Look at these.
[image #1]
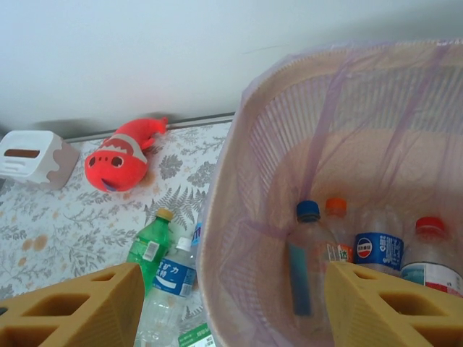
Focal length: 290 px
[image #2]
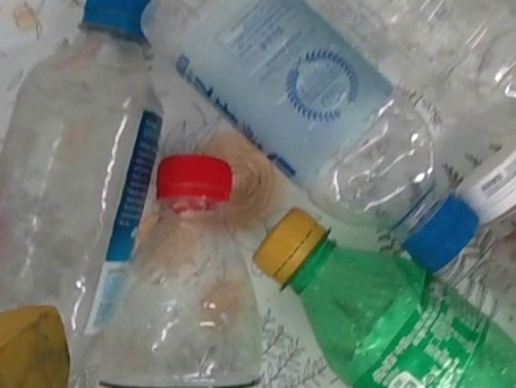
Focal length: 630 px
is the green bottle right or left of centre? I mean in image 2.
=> right
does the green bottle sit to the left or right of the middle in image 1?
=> left
